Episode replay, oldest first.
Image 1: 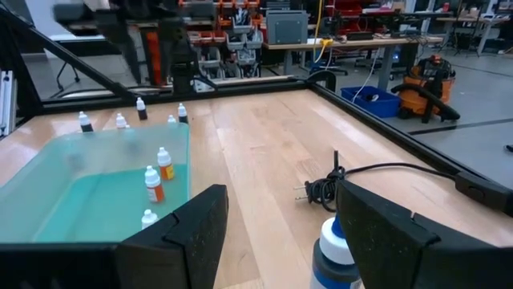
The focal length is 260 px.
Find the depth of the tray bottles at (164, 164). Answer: Along the camera's viewing axis, the tray bottles at (164, 164) are 14.8 inches out.
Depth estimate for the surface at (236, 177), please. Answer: The z-distance from the camera to the surface at (236, 177) is 14.9 inches.
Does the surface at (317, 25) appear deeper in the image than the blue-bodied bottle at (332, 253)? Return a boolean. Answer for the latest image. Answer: True
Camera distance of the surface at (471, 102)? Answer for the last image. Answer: The camera sees the surface at (471, 102) at a depth of 107.5 inches.
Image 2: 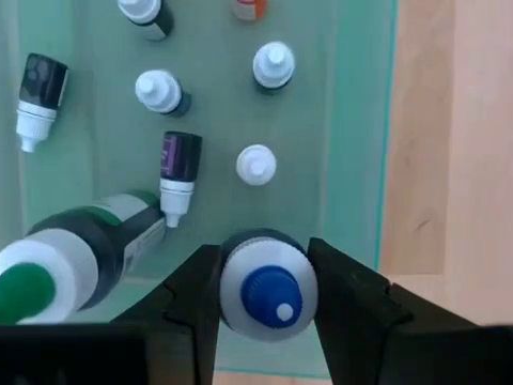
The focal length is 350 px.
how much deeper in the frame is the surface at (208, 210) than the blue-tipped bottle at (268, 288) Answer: The depth offset of the surface at (208, 210) relative to the blue-tipped bottle at (268, 288) is 3.9 inches.
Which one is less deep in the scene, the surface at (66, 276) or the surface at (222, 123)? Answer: Of the surface at (66, 276) and the surface at (222, 123), nearest the camera position is the surface at (66, 276).
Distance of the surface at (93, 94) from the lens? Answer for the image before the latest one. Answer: The surface at (93, 94) appears at a camera distance of 27.6 inches.
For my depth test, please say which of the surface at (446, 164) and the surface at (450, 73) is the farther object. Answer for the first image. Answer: Comparing the surface at (446, 164) with the surface at (450, 73), the object at greater depth is the surface at (450, 73).
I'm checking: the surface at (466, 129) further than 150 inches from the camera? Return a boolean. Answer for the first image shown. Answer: False
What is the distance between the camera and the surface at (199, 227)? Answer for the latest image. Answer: The surface at (199, 227) has a depth from the camera of 7.2 inches.
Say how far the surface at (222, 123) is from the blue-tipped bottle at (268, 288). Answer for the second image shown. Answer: The straight-line distance between the surface at (222, 123) and the blue-tipped bottle at (268, 288) is 4.4 inches.
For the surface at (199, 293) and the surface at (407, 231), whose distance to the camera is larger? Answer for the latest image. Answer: Comparing the surface at (407, 231) and the surface at (199, 293), the more distant object is the surface at (407, 231).
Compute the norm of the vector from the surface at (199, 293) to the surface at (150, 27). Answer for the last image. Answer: The segment joining the surface at (199, 293) and the surface at (150, 27) has a length of 5.3 inches.
